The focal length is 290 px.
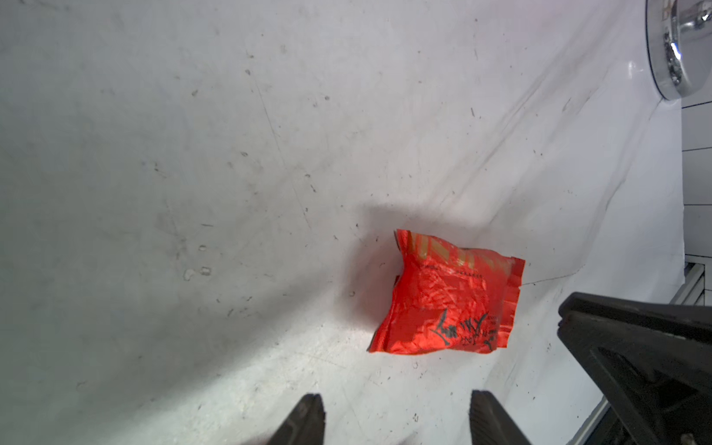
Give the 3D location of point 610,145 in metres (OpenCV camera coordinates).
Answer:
(0.239, -0.068, 0.253)

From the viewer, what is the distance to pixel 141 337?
0.348 ft

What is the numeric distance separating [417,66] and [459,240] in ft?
0.301

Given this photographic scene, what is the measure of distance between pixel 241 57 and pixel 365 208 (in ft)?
0.241

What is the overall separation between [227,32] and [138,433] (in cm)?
13.5

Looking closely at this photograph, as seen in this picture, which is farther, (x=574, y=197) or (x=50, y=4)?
(x=574, y=197)

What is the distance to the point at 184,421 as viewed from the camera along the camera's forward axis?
4.41 inches

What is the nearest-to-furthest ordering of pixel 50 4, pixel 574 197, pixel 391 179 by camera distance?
1. pixel 50 4
2. pixel 391 179
3. pixel 574 197

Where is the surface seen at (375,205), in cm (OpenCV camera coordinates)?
(1.1, -0.8, 14.4)

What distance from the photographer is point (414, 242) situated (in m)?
0.130

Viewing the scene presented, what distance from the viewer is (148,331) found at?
0.351 ft

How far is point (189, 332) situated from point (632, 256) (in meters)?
0.405

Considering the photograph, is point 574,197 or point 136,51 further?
point 574,197

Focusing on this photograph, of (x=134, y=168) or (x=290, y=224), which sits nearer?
(x=134, y=168)

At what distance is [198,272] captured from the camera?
113mm

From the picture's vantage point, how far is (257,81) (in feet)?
0.391

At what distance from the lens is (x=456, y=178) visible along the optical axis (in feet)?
0.547

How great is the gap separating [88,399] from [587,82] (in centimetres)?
34.5

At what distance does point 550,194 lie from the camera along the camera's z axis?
0.211 metres

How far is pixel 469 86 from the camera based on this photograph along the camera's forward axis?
169mm

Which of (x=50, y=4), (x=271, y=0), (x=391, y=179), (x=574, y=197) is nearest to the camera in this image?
(x=50, y=4)

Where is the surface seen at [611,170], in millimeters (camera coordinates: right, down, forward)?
(243, -47, 256)

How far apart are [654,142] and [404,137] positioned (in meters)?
0.351
